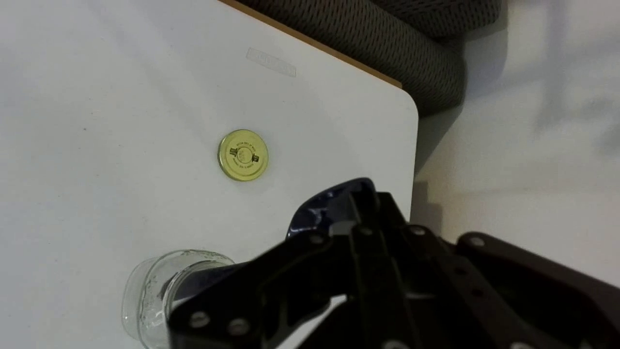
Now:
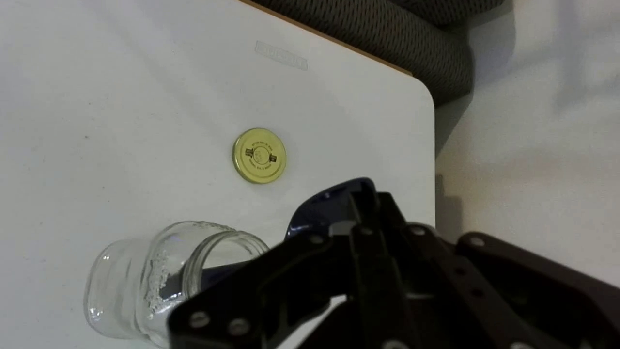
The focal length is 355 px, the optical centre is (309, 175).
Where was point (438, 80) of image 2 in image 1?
[428, 91]
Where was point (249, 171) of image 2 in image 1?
[232, 169]
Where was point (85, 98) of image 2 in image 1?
[84, 94]
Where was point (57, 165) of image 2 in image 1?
[55, 153]
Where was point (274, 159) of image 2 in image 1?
[256, 159]
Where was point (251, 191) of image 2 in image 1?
[233, 187]
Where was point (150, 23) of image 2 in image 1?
[149, 27]
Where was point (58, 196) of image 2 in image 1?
[54, 181]
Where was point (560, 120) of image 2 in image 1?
[540, 138]
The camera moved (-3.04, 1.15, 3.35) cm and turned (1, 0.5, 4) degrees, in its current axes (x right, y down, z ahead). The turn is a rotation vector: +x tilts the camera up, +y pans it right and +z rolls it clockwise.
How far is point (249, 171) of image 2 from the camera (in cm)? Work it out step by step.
Same point in image 1: (232, 169)
Lens distortion: small
Without the rotation = (232, 169) rotated by (-1, -0.5, -4) degrees = (229, 181)
Disparity in x = 229 − 249 = -20 px
Pixels from centre = 229 − 309 = -80 px
Depth = (focal length × move right − pixels from centre × move ahead) ÷ disparity = (355 × (-3.04) − (-80) × 3.35) ÷ (-20) = (-1079.2 − (-268)) ÷ (-20) = -811.2 ÷ (-20) = 40.6 cm
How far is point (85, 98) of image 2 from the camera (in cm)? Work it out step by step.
Same point in image 1: (84, 94)
Lens distortion: small
Without the rotation = (84, 94) rotated by (-1, -0.5, -4) degrees = (76, 116)
Disparity in y = 116 − 98 = 18 px
Pixels from centre = 116 − 175 = -59 px
Depth = (focal length × move down − pixels from centre × move ahead) ÷ disparity = (355 × 1.15 − (-59) × 3.35) ÷ 18 = (408.25 − (-197.65)) ÷ 18 = 605.9 ÷ 18 = 33.7 cm
